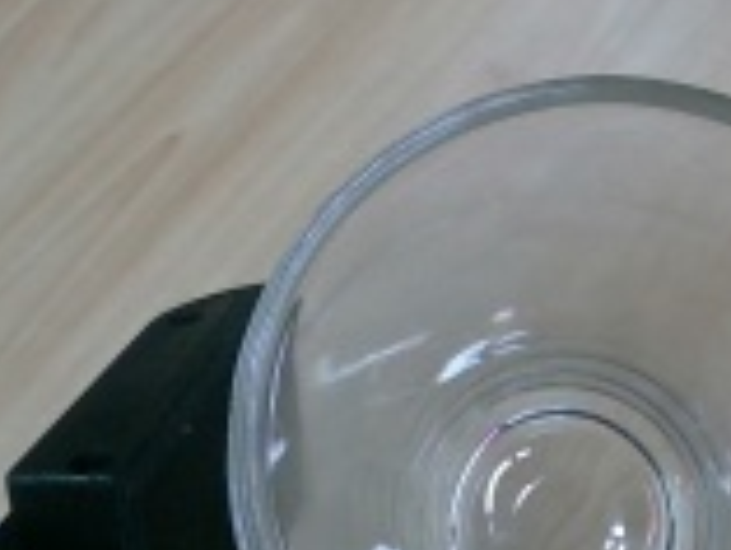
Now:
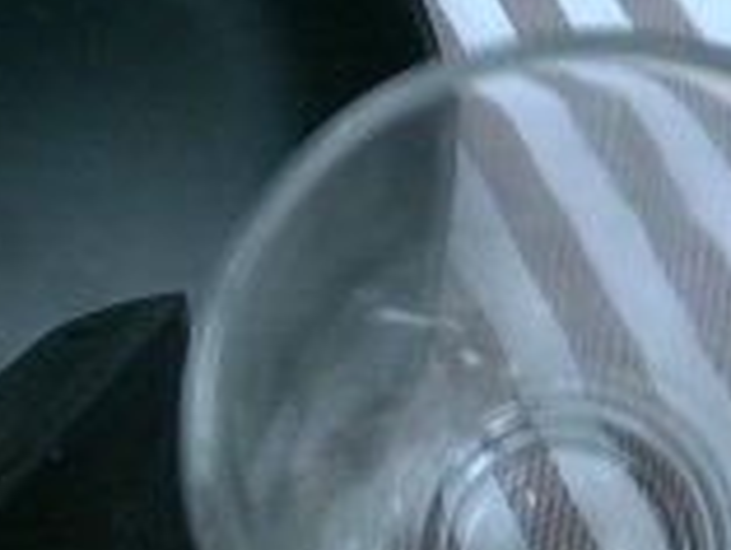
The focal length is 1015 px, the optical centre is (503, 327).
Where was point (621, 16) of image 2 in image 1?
out of view
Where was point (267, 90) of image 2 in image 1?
out of view
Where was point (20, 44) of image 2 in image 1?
out of view
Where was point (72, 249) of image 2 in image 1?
out of view
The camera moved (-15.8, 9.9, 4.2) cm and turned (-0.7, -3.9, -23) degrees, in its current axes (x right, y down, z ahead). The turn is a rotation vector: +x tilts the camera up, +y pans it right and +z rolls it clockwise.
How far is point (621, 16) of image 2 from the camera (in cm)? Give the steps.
Same point in image 1: out of view, so can't triangulate
Estimated depth: about 21.4 cm
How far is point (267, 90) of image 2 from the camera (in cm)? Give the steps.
Same point in image 1: out of view, so can't triangulate
Estimated depth: about 19.9 cm
